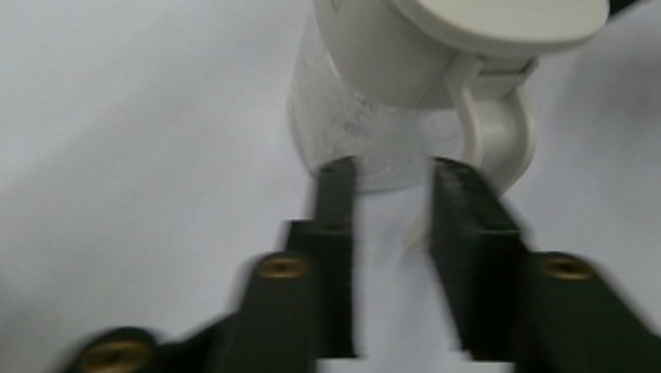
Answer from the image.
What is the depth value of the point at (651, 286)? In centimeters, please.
23.1
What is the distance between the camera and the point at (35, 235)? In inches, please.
7.0
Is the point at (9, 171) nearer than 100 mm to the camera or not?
No
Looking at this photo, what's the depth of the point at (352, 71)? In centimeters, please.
14.9
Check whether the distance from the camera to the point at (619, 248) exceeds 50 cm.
No
